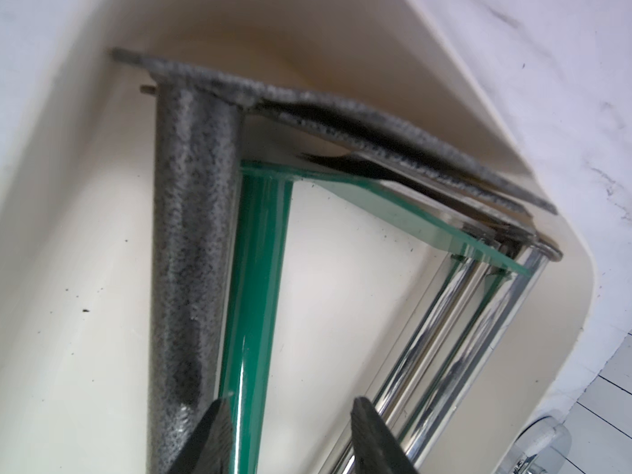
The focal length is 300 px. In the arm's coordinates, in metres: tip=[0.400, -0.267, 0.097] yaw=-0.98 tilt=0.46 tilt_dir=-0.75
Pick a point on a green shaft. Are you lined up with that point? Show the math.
Green shaft: at (248, 364)
Where the gripper would land: (241, 340)
Offset right in the image ≈ 0.002 m
Offset up in the image ≈ -0.012 m
Image right, in the arm's axes = (cos(yaw), sin(yaw)) = (cos(-0.98), sin(-0.98)) = (0.557, -0.830)
Image up, in the arm's axes = (-sin(yaw), cos(yaw)) = (0.830, 0.557)
Move = offset right × image right + offset up × image up = 0.002 × (0.557, -0.830) + (-0.012) × (0.830, 0.557) = (-0.009, -0.008) m
Target = tip + move = (0.400, -0.267) + (-0.009, -0.008) = (0.391, -0.275) m
Distance to move = √((-0.009)² + (-0.008)²) = 0.012 m
Lined up (within 0.02 m)? 0.012 < 0.02, so yes
